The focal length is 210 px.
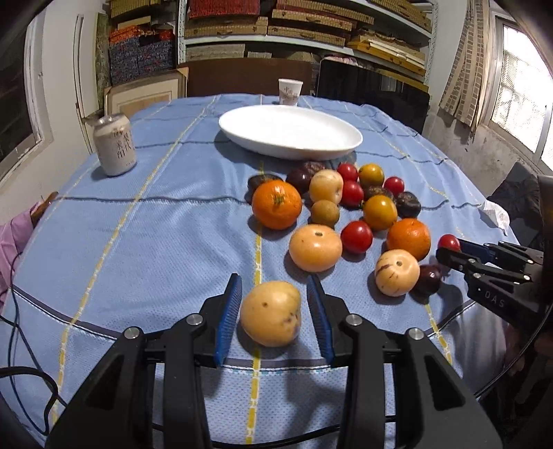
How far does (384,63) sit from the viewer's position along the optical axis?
1068 mm

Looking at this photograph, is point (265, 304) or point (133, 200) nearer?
point (265, 304)

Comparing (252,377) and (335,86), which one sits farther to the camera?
(335,86)

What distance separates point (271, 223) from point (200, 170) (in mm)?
151

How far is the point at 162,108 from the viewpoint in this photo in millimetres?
515

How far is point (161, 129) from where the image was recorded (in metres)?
0.387

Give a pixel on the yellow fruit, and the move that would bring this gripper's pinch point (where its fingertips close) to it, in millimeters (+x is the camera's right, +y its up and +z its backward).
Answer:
(270, 318), offset (-1, -14, 24)

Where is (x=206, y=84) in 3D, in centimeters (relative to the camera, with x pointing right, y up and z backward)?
(-43.1, 93.6, -110.6)

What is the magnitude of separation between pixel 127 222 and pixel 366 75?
1.579 metres

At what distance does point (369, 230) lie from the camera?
18.1cm

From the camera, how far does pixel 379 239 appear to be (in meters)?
0.207

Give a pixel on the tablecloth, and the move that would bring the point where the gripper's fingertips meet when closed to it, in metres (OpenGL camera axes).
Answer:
[156,241], offset (-0.111, 0.021, -0.051)

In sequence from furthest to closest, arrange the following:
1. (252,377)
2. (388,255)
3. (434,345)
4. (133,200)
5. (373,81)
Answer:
1. (373,81)
2. (133,200)
3. (388,255)
4. (252,377)
5. (434,345)

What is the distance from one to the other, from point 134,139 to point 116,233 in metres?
0.285

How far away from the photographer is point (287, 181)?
0.243 meters

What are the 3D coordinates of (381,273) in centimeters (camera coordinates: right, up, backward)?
(8.7, -3.7, -15.2)

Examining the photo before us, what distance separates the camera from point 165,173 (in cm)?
26.5

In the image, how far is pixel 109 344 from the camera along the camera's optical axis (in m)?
0.104

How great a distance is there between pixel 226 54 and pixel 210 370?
5.145 ft
